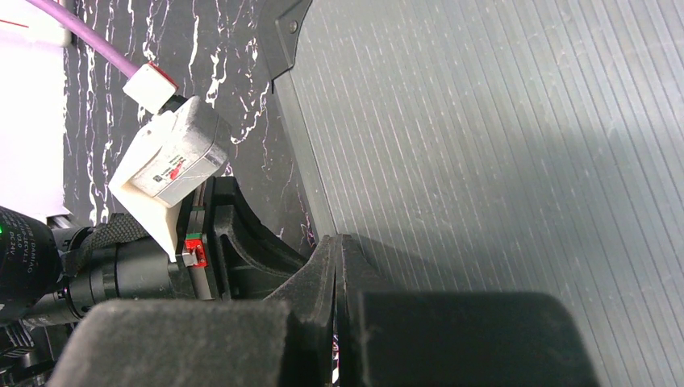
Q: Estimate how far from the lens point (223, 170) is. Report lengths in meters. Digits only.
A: 0.352
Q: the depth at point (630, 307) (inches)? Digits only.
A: 3.9
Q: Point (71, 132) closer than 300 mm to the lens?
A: No.
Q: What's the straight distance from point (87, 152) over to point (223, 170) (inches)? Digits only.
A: 12.8
